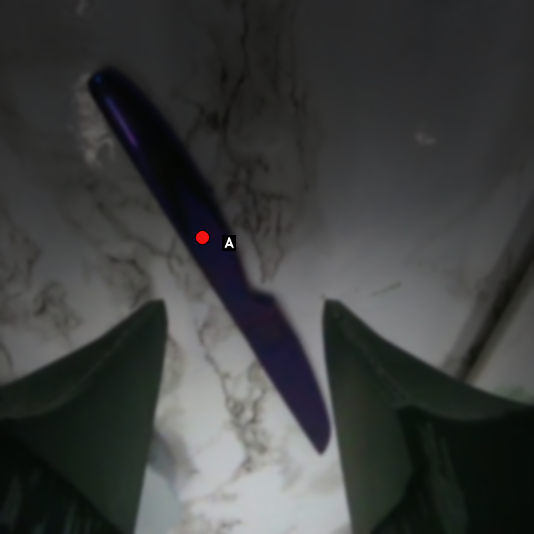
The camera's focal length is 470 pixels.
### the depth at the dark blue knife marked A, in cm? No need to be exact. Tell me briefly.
I'd estimate 16 cm.

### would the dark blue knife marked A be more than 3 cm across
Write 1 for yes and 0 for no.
0

